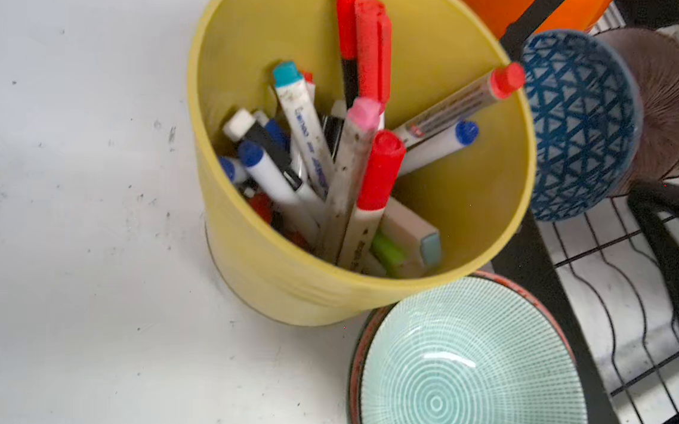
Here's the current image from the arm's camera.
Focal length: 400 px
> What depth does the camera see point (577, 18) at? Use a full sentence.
Point (577, 18) has a depth from the camera of 297 mm.
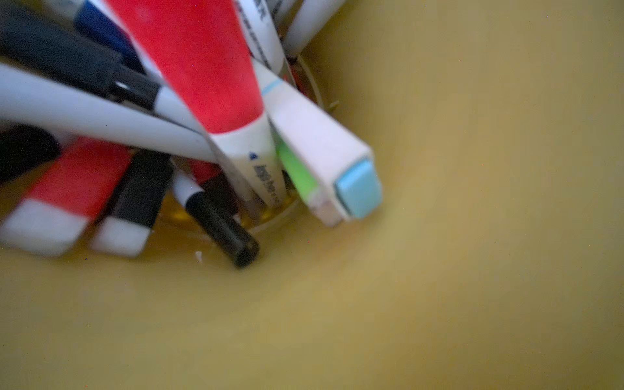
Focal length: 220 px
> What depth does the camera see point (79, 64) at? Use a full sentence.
Point (79, 64) has a depth from the camera of 67 mm.
